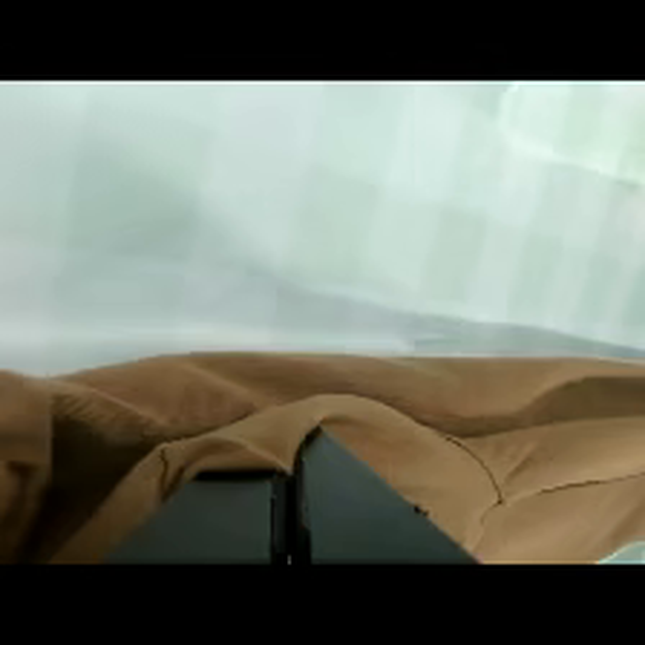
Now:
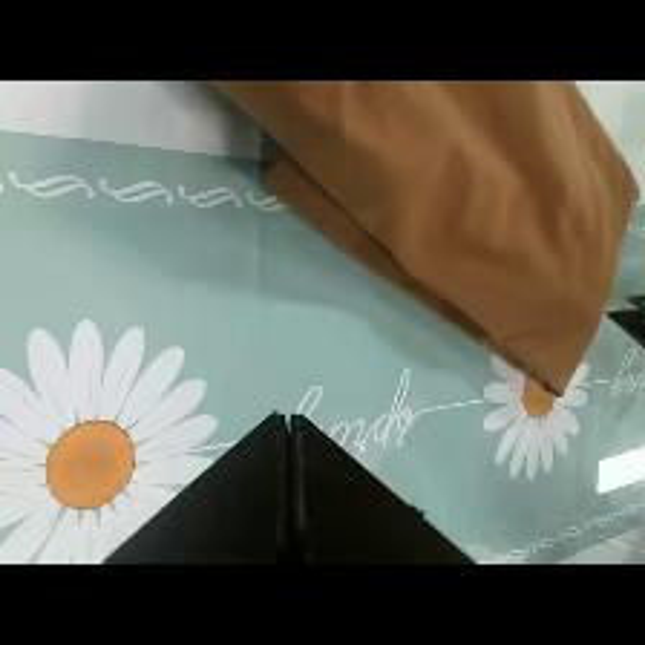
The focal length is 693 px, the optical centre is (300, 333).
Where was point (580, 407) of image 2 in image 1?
out of view
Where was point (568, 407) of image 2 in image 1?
out of view
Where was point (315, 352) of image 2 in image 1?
out of view
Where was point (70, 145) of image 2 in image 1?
out of view
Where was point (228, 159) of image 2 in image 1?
out of view
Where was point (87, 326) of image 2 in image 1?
out of view
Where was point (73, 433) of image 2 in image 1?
out of view
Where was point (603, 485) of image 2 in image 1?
out of view
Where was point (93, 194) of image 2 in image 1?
out of view
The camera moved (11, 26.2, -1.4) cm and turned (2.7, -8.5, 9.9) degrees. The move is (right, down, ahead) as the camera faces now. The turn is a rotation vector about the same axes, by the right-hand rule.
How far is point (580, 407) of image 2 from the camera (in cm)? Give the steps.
Match in image 1: out of view, so can't triangulate
Depth ≈ 50.1 cm
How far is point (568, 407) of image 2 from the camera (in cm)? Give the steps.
Match in image 1: out of view, so can't triangulate
Depth ≈ 49.2 cm
